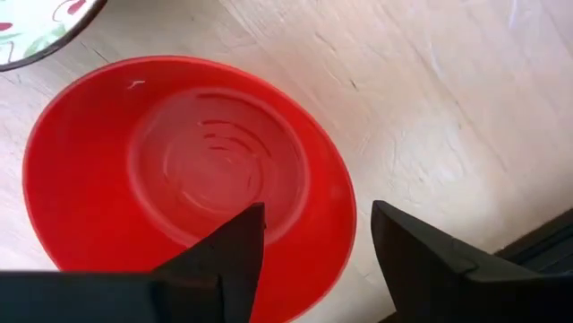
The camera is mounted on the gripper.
What's the distance from the claw tips to the red mini bowl seen at 179,179?
A: 77 mm B: 36 mm
A
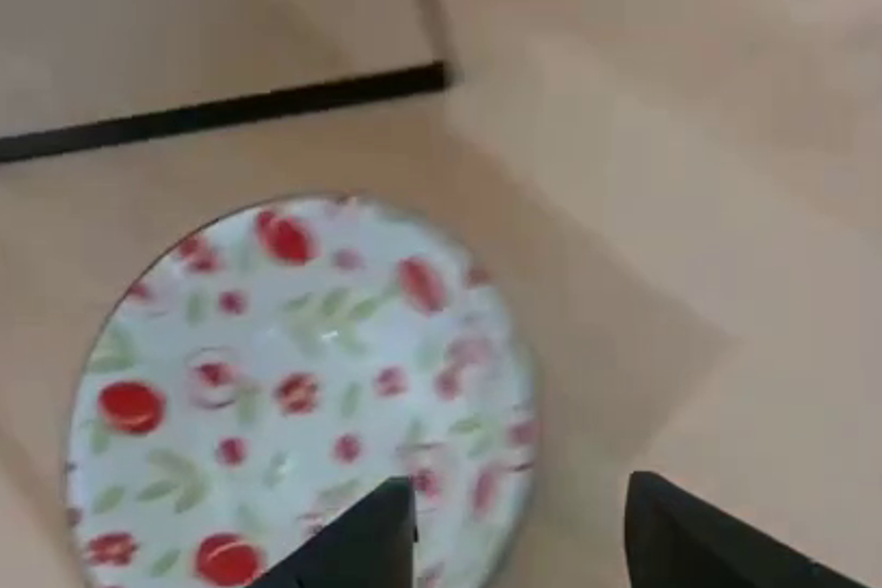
What's the distance from the claw tips to the floral bowl seen at 301,411?
A: 222 mm B: 116 mm C: 426 mm D: 817 mm
B
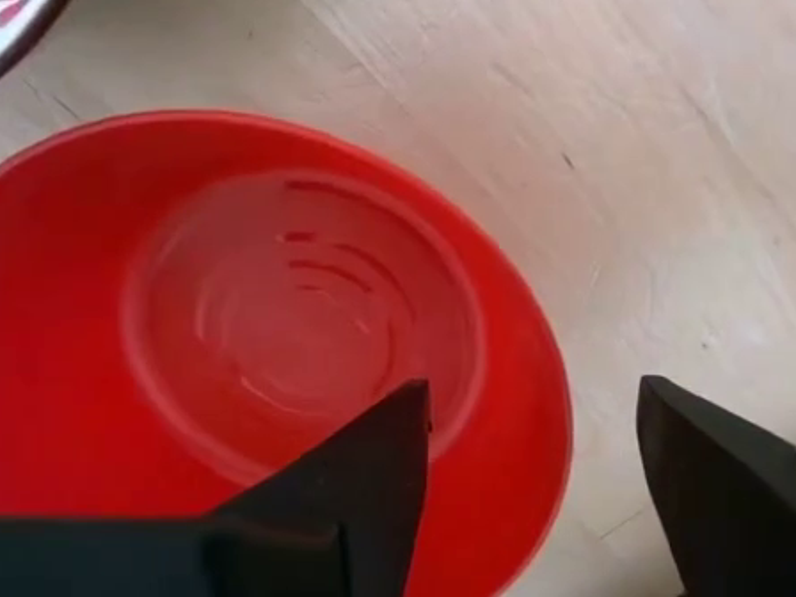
What's the distance from the claw tips to the red bowl seen at 240,334?
A: 189 mm B: 80 mm C: 123 mm
B
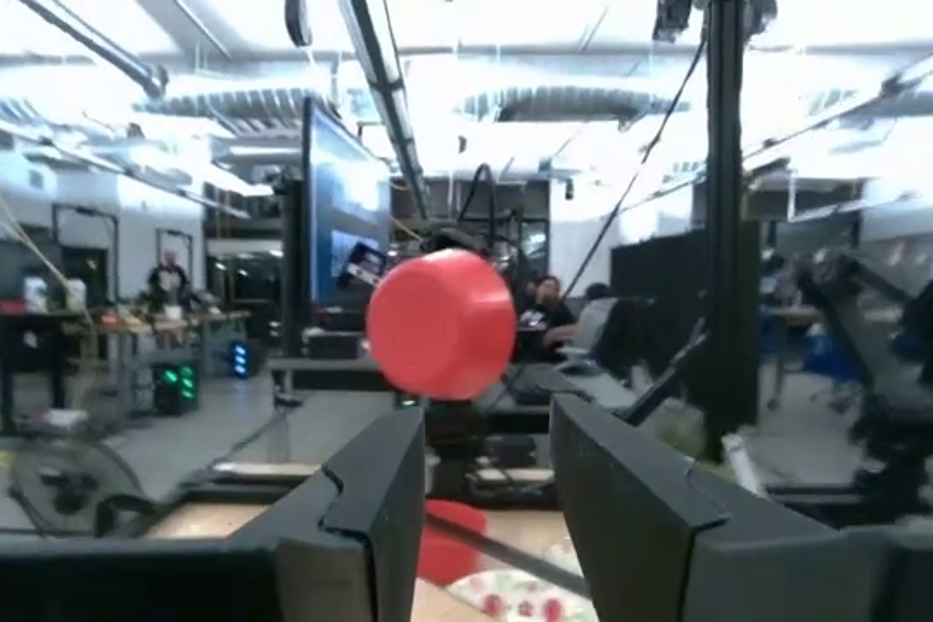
What's the distance from the claw tips to the held bowl seen at 439,323?
A: 201 mm B: 124 mm C: 326 mm D: 76 mm
C
